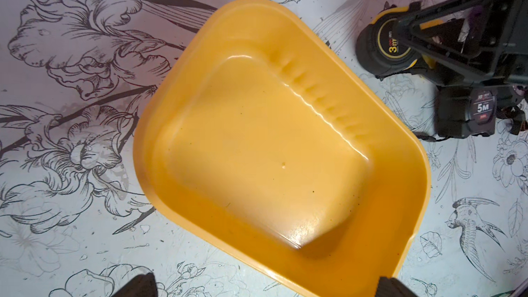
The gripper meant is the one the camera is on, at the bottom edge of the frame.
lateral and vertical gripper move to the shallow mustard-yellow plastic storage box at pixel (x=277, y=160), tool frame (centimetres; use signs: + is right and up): (0.8, -2.4)
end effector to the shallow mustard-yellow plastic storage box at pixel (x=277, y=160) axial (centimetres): 14.9
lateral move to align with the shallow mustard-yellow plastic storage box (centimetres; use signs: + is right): 0.8
